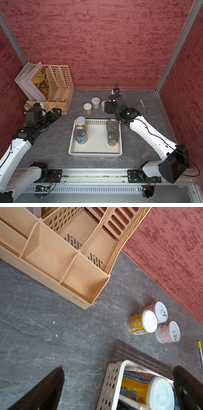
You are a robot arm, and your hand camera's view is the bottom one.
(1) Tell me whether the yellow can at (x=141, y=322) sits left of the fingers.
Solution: no
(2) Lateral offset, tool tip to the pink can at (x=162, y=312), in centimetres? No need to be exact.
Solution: right: 16 cm
